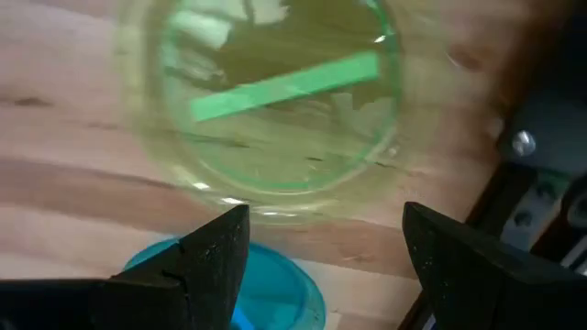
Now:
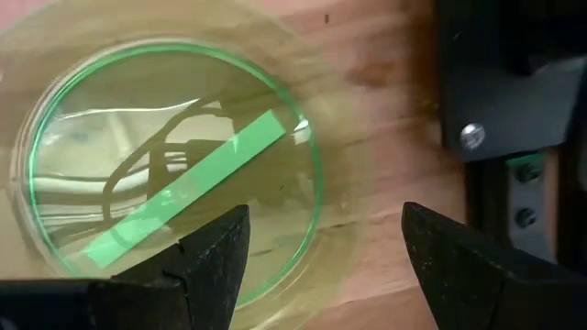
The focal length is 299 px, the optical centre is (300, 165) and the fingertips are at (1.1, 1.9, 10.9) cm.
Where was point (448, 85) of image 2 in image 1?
[530, 92]
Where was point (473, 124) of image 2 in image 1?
[527, 131]
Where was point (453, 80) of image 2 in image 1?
[541, 92]
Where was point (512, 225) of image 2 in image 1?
[510, 220]
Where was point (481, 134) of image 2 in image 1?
[533, 144]
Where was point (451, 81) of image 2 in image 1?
[539, 91]
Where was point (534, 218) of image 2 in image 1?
[529, 223]
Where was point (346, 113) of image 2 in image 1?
[434, 80]
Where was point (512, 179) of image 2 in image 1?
[531, 190]
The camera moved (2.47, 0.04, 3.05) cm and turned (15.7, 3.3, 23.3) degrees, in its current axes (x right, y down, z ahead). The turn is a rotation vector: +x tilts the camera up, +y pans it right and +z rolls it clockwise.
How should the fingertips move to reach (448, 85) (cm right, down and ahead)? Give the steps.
Same point in image 1: (530, 92)
Lens distortion: small
Corrected for the turn = (530, 92) rotated by (-15.7, -3.3, -23.3) degrees = (464, 102)
Shift in y = 102 - 85 = 17 px
Pixels from centre = 102 - 165 = -63 px
Depth = (focal length * move down - pixels from centre * move ahead) / shift = (299 * 0.04 - (-63) * 3.05) / 17 = (11.96 - (-192.15)) / 17 = 204.11 / 17 = 12.0 cm
Right of the camera = (x - centre x) * depth / focal length = (448 - 300) * 12.0 / 299 = 5.9 cm
Down from the camera = (y - centre y) * depth / focal length = (85 - 165) * 12.0 / 299 = -3.2 cm
From the fingertips = (right, down, depth) - fingertips = (5.9, -3.2, 12.0) - (1.1, 1.9, 10.9) = (4.8, -5.1, 1.1) cm
Would closing now pinch that exact spot? no
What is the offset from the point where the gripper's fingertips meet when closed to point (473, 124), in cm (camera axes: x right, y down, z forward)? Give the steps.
Same point in image 1: (527, 131)
Lens distortion: small, but the parallax is too slight for a reliable depth
Depth by eye ≈ 13.4 cm
Right of the camera = (x - centre x) * depth / focal length = (473 - 300) * 13.4 / 299 = 7.8 cm
Down from the camera = (y - centre y) * depth / focal length = (124 - 165) * 13.4 / 299 = -1.8 cm
From the fingertips = (right, down, depth) - fingertips = (7.8, -1.8, 13.4) - (1.1, 1.9, 10.9) = (6.7, -3.7, 2.5) cm
Would closing now pinch that exact spot? no
